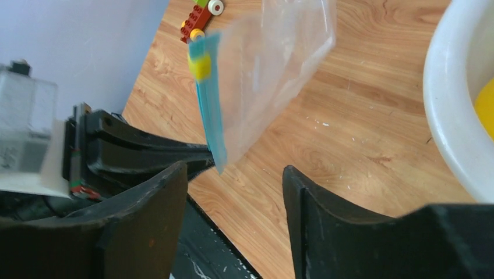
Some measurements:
(1) Along the gripper's pointing direction, how far is the fingertip plane from the yellow lemon at (484,102) in cm?
Solution: 4.6
(2) Please report the left/right offset of the yellow lemon at (484,102) from the gripper. Report lengths in cm.
Solution: right 16.9
